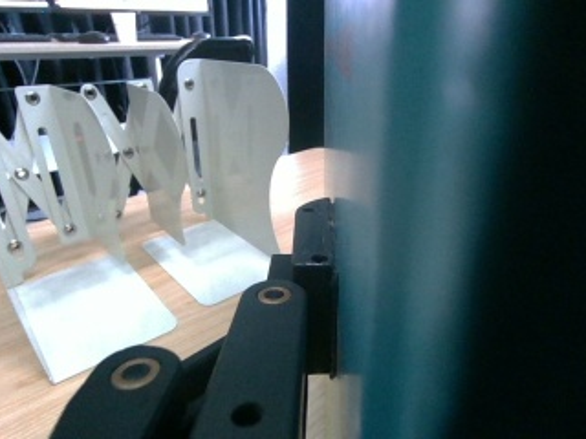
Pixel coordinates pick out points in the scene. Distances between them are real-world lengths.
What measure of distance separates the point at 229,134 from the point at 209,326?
0.177 metres

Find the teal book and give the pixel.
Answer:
(401, 227)

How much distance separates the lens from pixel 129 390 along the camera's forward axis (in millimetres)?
60

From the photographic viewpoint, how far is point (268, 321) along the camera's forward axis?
73 mm

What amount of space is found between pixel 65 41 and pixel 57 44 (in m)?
0.045

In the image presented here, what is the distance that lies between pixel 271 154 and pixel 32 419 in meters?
0.235

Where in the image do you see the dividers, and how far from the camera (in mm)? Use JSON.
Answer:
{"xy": [227, 156], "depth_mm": 387}

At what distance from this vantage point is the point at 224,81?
0.357 m

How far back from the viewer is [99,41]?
53.28 inches

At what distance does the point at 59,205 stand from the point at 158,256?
93mm

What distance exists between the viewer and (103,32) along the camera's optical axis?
1614 millimetres

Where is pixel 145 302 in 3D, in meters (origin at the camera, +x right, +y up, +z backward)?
(-0.117, -0.066, -0.320)

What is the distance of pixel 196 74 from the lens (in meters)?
0.382

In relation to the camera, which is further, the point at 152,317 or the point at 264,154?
the point at 264,154

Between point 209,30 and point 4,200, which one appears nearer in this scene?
point 4,200

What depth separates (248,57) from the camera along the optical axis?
1155 millimetres

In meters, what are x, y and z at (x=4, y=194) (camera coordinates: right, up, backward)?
(-0.224, 0.019, -0.317)

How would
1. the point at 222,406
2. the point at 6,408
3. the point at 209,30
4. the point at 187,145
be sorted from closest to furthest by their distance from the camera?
the point at 222,406
the point at 6,408
the point at 187,145
the point at 209,30

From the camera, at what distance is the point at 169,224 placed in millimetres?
371
